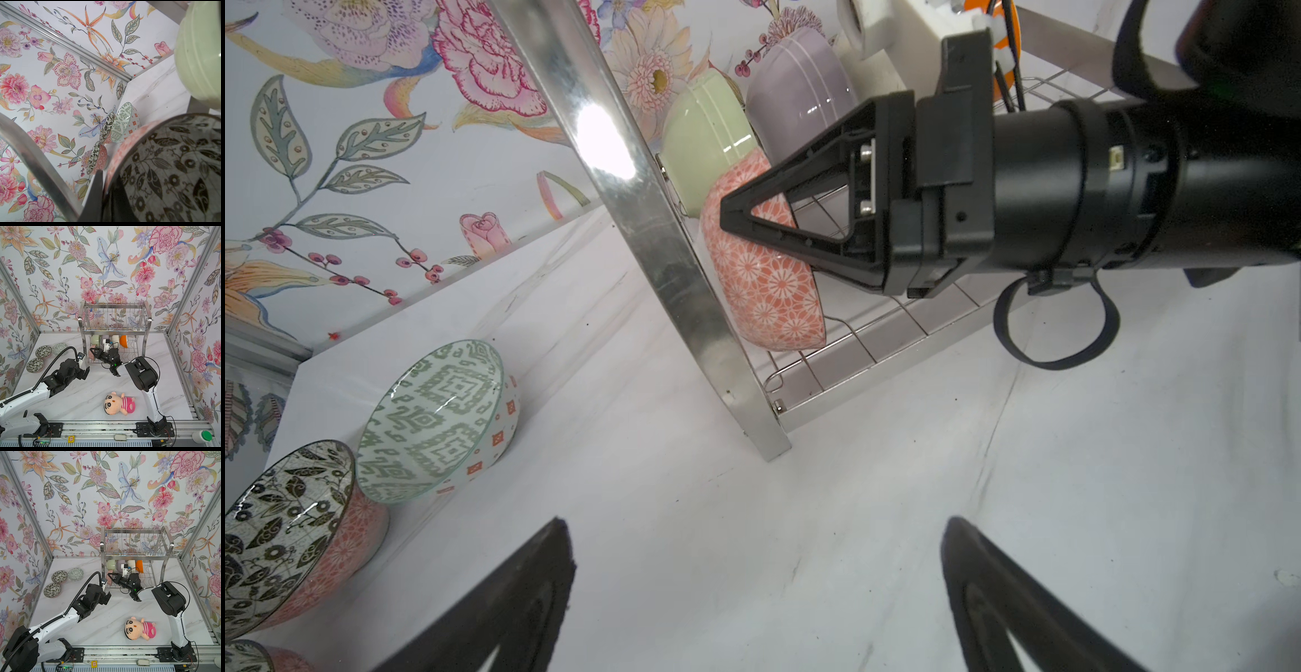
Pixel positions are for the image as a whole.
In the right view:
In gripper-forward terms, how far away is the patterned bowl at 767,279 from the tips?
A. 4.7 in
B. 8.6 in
A.
